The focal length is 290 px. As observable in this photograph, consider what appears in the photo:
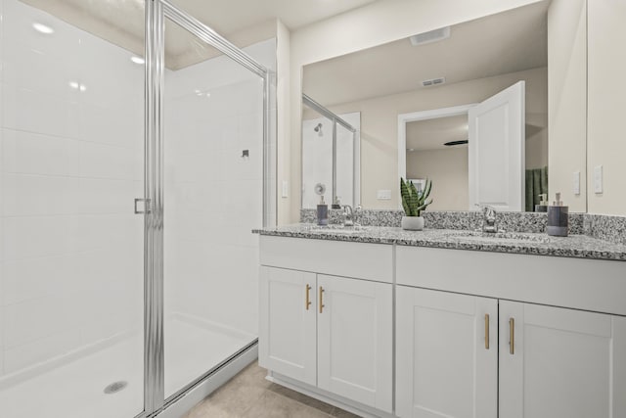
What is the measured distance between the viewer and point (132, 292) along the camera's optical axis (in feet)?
5.09

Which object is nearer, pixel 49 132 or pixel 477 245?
pixel 477 245

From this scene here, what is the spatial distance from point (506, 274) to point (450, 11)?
148cm

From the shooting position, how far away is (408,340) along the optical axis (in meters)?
1.18

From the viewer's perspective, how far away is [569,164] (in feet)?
4.41

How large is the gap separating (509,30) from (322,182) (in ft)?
4.35

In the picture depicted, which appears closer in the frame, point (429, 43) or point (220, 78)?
point (429, 43)

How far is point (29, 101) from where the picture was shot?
4.76ft

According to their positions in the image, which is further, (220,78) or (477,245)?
(220,78)

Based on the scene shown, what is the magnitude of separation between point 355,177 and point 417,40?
88 cm

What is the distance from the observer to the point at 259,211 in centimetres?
207

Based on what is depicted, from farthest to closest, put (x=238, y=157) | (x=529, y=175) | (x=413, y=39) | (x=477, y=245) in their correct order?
(x=238, y=157)
(x=413, y=39)
(x=529, y=175)
(x=477, y=245)

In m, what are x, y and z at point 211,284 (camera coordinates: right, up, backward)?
(-0.73, -0.54, -2.07)

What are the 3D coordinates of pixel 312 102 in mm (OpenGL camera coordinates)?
(-4, 765, -2061)

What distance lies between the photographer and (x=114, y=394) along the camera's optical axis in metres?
1.39

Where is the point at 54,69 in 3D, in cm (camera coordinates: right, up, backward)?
(-136, 73, -151)

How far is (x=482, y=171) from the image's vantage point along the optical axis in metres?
1.55

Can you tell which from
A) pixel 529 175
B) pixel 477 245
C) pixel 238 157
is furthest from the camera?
pixel 238 157

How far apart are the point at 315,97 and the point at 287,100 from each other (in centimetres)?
23

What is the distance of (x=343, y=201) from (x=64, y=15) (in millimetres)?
1860

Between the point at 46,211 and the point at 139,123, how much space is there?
72 cm

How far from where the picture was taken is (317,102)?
80.2 inches

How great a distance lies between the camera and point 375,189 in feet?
6.02
